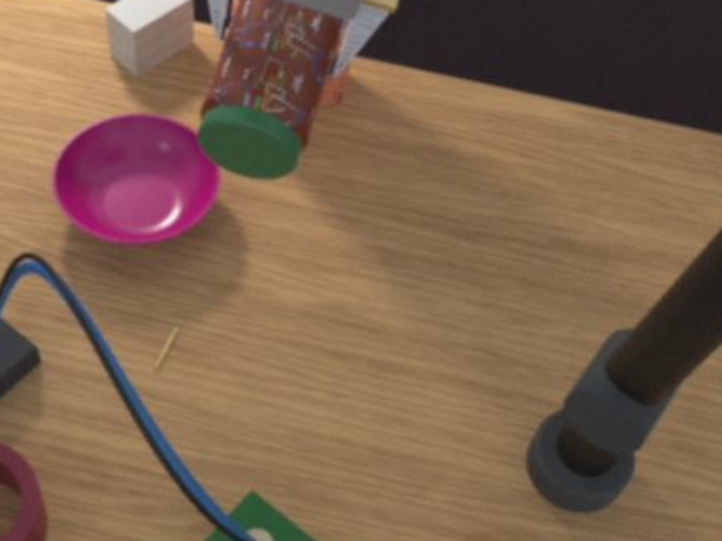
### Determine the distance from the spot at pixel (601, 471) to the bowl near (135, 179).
Around 49.2 cm.

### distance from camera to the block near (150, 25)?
Around 108.4 cm.

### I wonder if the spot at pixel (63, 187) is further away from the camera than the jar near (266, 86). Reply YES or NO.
YES.

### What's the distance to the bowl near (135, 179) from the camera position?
Around 104.0 cm.

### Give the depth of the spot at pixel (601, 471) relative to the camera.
Around 87.6 cm.

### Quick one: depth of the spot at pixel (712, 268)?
Around 66.1 cm.

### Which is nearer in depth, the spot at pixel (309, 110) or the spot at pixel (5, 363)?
The spot at pixel (309, 110).

